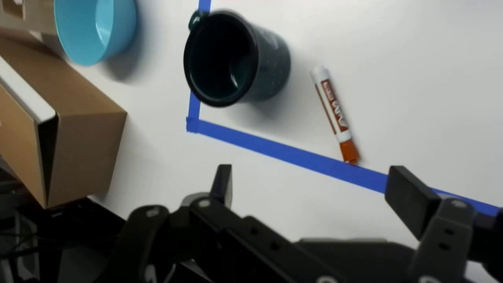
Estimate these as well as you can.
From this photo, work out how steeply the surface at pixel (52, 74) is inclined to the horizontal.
roughly 86 deg
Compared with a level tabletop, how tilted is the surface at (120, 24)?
roughly 66 deg
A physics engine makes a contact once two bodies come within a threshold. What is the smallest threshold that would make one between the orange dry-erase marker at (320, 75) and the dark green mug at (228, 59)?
roughly 2.6 centimeters
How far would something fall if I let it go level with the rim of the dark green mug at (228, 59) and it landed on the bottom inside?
roughly 8.4 centimeters
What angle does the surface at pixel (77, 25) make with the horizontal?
roughly 71 deg
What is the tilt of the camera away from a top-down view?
roughly 34 deg
